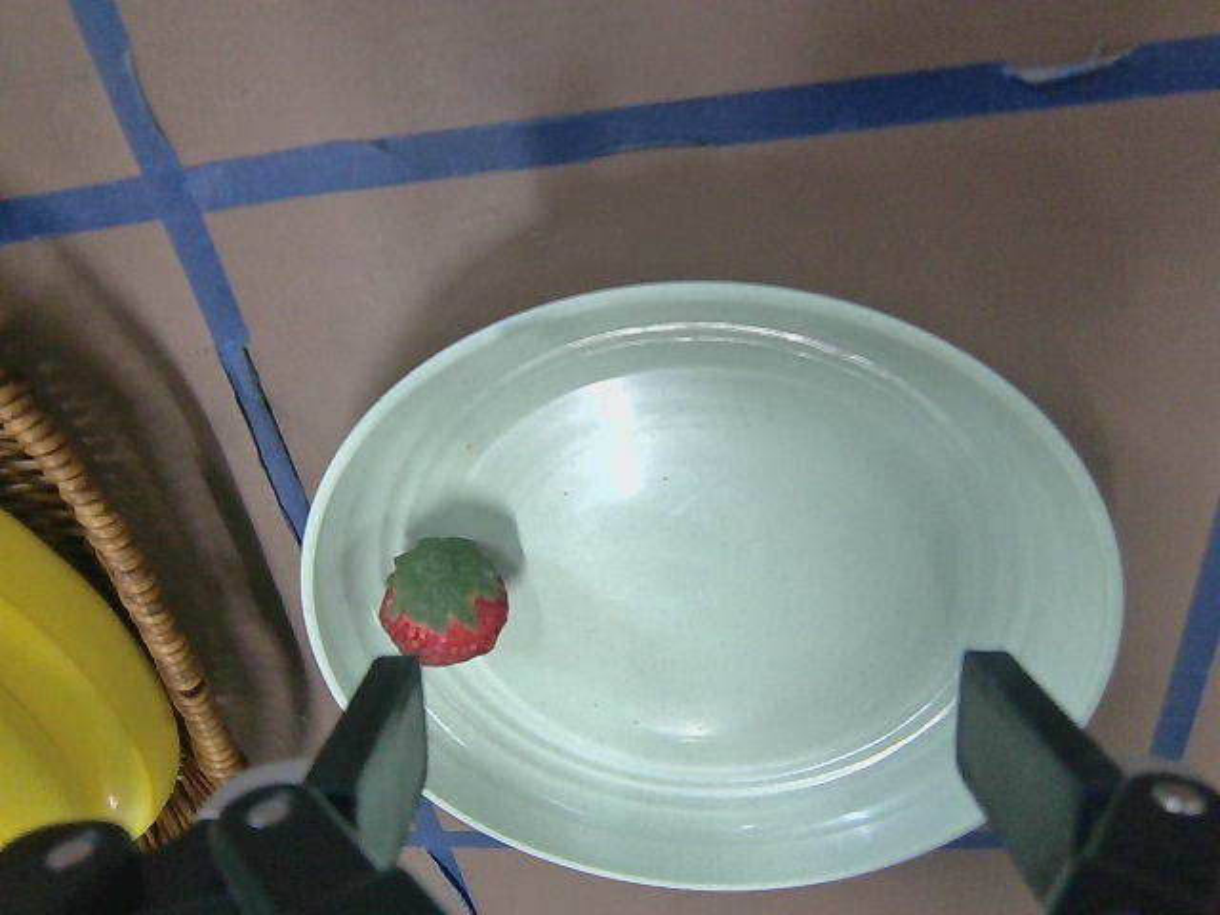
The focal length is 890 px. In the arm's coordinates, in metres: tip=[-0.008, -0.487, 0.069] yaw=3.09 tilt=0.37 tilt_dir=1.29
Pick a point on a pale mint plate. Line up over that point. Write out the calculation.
Pale mint plate: at (755, 504)
Going straight down, the gripper lands at: (699, 475)
Gap right in the image ≈ 0.013 m
Gap up in the image ≈ -0.008 m
Image right, in the arm's axes = (cos(yaw), sin(yaw)) = (cos(3.09), sin(3.09)) = (-0.999, 0.052)
Image up, in the arm's axes = (-sin(yaw), cos(yaw)) = (-0.052, -0.999)
Move = gap right × image right + gap up × image up = 0.013 × (-0.999, 0.052) + (-0.008) × (-0.052, -0.999) = (-0.013, 0.009) m
New position = tip + move = (-0.008, -0.487) + (-0.013, 0.009) = (-0.021, -0.478) m
Length of the move = √((-0.013)² + 0.009²) = 0.016 m
Lined up to begin with (within 0.02 m)? 0.016 < 0.02, so yes
